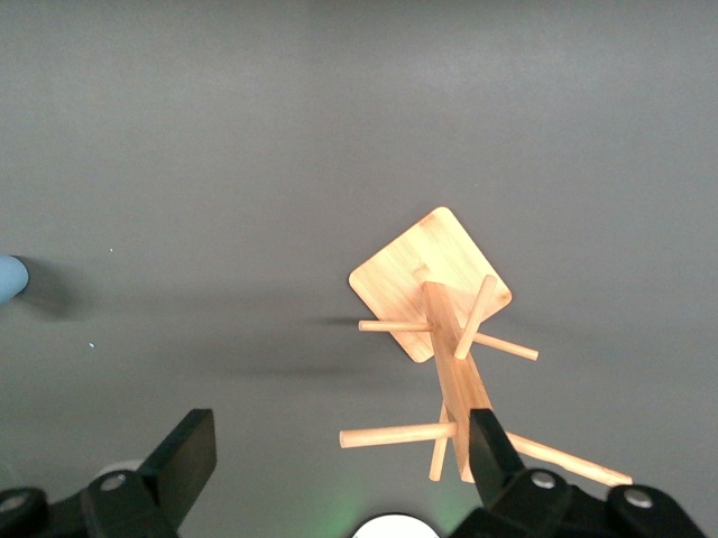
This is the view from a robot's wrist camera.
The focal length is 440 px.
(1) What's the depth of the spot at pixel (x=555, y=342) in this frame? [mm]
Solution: 594 mm
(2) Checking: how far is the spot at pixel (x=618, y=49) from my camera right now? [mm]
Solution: 500 mm
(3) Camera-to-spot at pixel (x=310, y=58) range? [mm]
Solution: 516 mm
